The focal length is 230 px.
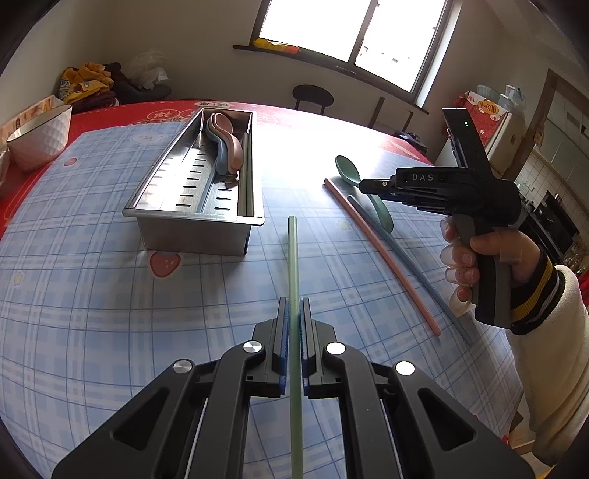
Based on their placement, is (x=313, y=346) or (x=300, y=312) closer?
(x=313, y=346)

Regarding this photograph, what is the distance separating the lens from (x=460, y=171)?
143mm

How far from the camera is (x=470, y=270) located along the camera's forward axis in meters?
0.164

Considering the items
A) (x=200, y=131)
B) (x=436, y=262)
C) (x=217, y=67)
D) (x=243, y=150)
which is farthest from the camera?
(x=217, y=67)

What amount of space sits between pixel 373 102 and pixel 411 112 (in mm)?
401

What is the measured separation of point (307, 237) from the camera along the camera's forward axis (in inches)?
8.09

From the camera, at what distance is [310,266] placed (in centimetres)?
18.2

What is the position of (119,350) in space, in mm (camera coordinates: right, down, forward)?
(-103, 62, 94)

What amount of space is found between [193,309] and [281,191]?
0.530ft

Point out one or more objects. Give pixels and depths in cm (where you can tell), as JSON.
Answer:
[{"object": "steel tray", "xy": [191, 224], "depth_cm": 13.7}, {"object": "white bowl", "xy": [40, 136]}, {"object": "green chopstick", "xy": [293, 258], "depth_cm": 14.5}, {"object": "dark stool", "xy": [312, 98], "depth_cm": 110.1}]

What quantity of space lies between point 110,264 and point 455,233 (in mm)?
307

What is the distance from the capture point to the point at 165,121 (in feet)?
1.093

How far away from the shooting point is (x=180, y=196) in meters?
0.197

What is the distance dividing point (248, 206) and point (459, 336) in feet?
0.771

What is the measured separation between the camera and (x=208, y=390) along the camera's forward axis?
0.065 meters

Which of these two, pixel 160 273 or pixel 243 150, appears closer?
pixel 160 273

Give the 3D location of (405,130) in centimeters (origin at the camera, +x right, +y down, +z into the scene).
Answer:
(91.5, -93.1, 151.2)

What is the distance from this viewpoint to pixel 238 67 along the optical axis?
919 mm
